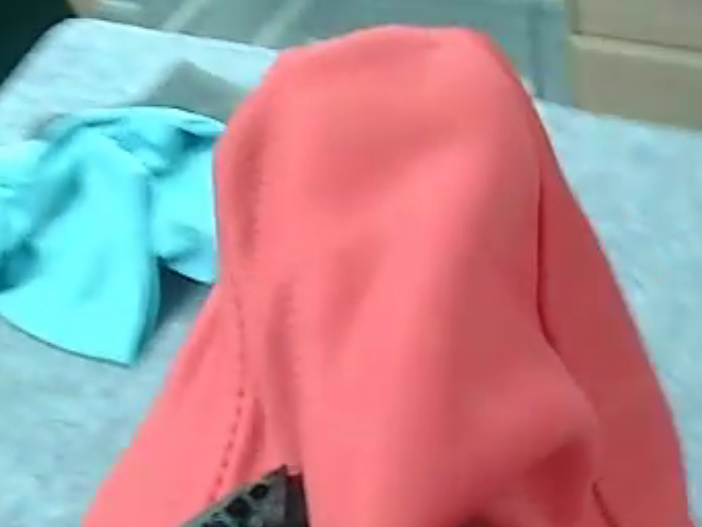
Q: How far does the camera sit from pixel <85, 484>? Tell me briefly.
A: It's about 18.1 in away.
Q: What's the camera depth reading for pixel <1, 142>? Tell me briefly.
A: Looks like 25.9 in.
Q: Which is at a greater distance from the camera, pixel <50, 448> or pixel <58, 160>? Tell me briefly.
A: Pixel <58, 160> is further.
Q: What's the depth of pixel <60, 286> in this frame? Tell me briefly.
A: That's 21.3 in.
